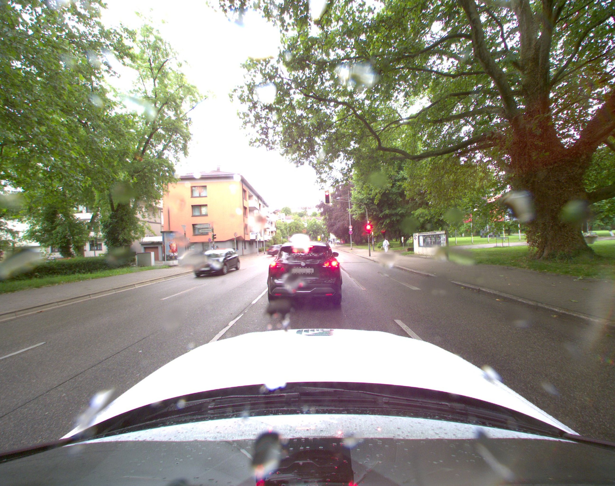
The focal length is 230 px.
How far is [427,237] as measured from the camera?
60.6ft

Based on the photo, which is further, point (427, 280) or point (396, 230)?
point (396, 230)

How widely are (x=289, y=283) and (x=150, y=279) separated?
9.76 m

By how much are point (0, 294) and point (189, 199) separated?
27.4 meters

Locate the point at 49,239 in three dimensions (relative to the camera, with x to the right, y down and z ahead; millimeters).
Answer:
(-19859, -189, 17406)

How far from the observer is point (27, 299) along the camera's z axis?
7.56 m

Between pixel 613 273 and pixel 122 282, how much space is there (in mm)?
17807

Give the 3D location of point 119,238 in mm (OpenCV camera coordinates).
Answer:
(-14310, -237, 17137)

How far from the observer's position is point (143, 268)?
16.4m

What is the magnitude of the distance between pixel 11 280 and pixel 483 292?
20146 mm

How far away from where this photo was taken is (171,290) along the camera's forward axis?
29.1 ft

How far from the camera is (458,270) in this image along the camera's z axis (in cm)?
989

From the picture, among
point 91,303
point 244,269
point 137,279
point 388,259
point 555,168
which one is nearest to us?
point 91,303

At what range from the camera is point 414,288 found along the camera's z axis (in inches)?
294

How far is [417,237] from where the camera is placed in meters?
20.1

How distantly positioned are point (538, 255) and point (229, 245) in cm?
3277

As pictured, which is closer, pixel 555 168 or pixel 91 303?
pixel 91 303

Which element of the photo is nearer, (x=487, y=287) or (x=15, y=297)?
(x=487, y=287)

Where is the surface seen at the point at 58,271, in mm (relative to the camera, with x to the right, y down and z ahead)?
(-14444, 1688, 13104)

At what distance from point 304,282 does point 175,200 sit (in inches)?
1389

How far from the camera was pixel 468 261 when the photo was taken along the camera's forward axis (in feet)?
39.6

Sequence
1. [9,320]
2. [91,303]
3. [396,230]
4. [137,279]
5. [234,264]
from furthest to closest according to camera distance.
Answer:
[396,230], [234,264], [137,279], [91,303], [9,320]

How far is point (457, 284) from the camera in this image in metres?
7.95
